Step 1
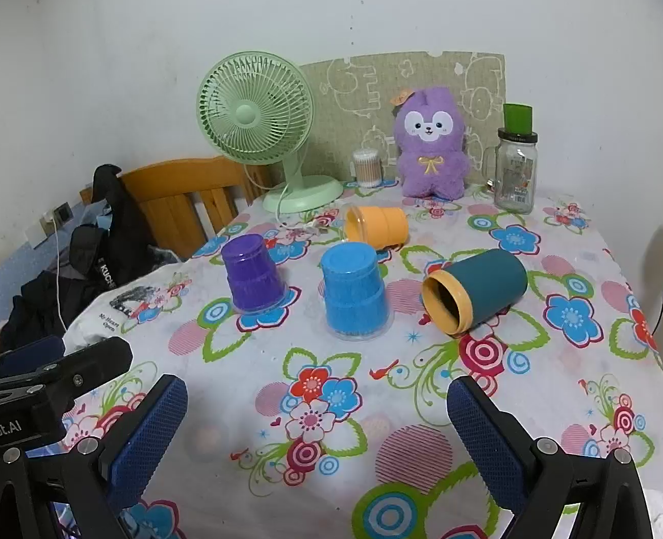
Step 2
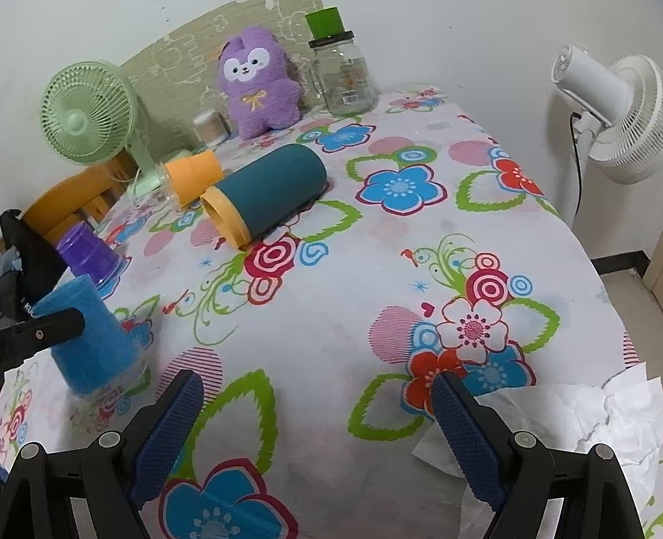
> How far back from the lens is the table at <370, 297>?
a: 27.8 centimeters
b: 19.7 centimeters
b: 19.7 centimeters
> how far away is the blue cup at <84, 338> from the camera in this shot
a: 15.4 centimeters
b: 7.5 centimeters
a: 15.4 centimeters
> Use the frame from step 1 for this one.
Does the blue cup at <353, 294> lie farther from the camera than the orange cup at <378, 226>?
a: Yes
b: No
b: No
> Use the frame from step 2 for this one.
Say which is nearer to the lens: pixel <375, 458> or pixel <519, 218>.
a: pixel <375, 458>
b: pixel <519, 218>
a: pixel <375, 458>
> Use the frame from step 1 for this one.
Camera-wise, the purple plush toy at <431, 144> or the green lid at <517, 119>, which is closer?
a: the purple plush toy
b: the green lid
b: the green lid
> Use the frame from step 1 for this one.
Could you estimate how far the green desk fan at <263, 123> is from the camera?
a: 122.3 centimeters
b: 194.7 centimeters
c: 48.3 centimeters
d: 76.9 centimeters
c: 48.3 centimeters
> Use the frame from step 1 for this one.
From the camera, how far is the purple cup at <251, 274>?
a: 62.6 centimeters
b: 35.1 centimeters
b: 35.1 centimeters
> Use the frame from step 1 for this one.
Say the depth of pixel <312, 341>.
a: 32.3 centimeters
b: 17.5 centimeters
a: 32.3 centimeters
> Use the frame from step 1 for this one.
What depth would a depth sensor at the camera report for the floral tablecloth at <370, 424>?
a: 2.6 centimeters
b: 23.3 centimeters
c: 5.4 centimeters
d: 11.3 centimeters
b: 23.3 centimeters
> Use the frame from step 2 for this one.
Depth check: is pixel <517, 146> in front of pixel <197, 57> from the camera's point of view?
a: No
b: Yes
a: No
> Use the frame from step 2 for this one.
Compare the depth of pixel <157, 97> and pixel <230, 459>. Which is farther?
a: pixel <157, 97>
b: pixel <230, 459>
a: pixel <157, 97>
